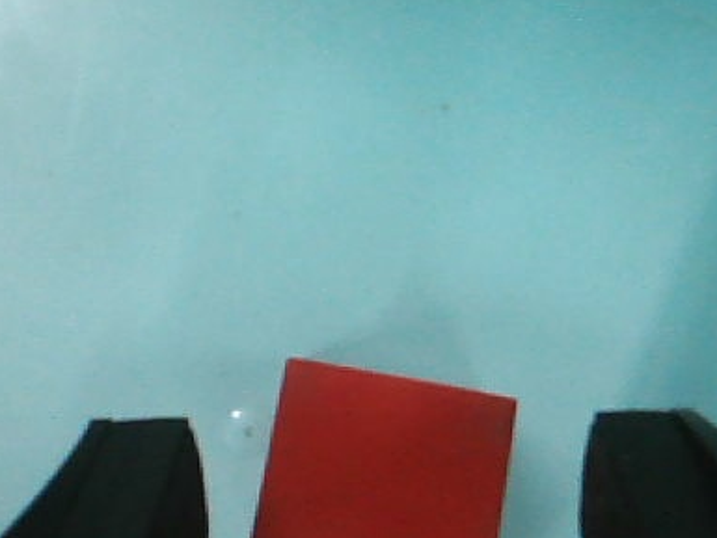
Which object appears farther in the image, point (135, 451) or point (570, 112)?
point (570, 112)

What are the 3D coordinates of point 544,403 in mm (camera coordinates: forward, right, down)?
(179, 36, 26)

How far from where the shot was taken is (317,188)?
18.2 centimetres

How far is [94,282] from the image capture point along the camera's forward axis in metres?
0.18

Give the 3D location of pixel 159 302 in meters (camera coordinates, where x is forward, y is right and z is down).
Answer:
(0.179, -0.038, 0.006)

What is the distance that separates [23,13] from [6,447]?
0.279 feet

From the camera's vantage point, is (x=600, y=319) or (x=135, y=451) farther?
(x=600, y=319)

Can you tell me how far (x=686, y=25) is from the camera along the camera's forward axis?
0.18 m

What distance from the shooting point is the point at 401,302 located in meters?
0.18

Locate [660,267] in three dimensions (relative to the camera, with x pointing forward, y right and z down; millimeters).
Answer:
(182, 60, 0)

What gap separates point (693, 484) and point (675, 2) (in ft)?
0.39

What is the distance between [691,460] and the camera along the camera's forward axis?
0.10 metres

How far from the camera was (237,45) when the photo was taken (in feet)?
0.61

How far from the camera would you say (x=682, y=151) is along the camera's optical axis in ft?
0.61

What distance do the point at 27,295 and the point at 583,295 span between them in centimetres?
10.8

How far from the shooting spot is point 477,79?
0.19 m

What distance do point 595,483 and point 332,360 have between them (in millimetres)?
78

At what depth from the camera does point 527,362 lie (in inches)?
7.07

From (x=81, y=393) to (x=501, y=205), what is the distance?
0.292ft
